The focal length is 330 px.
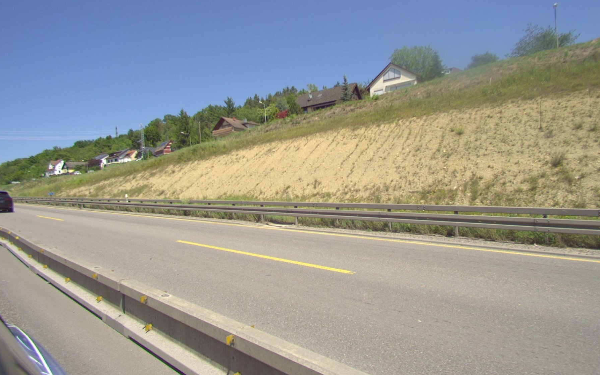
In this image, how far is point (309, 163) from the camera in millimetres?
22032

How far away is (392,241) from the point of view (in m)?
8.88

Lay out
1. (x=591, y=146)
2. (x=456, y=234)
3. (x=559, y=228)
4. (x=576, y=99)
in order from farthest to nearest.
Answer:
1. (x=576, y=99)
2. (x=591, y=146)
3. (x=456, y=234)
4. (x=559, y=228)

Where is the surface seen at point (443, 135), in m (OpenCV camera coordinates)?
(7.66, -2.71, 17.80)

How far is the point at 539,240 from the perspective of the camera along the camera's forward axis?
307 inches

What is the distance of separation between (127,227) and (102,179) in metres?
40.2

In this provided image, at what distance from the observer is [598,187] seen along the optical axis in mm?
10653

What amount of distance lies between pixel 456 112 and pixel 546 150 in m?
7.03

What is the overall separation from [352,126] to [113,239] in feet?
59.3

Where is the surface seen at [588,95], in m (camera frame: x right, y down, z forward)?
(13.43, -4.19, 15.44)

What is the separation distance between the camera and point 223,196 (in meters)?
23.6

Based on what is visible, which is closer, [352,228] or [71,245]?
[71,245]

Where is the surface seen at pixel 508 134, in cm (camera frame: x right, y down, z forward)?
(964, -238, 1534)

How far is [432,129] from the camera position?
18.9m

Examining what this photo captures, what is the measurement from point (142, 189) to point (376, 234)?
30.6m

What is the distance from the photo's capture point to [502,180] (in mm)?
12853

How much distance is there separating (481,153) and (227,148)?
24320mm

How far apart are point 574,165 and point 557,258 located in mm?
7691

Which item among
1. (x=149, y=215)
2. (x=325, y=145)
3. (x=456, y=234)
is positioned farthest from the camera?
(x=325, y=145)

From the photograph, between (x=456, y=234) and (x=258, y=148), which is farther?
(x=258, y=148)

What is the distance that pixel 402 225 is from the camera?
34.2 ft

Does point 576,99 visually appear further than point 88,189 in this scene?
No

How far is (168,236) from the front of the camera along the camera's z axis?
11.2 metres
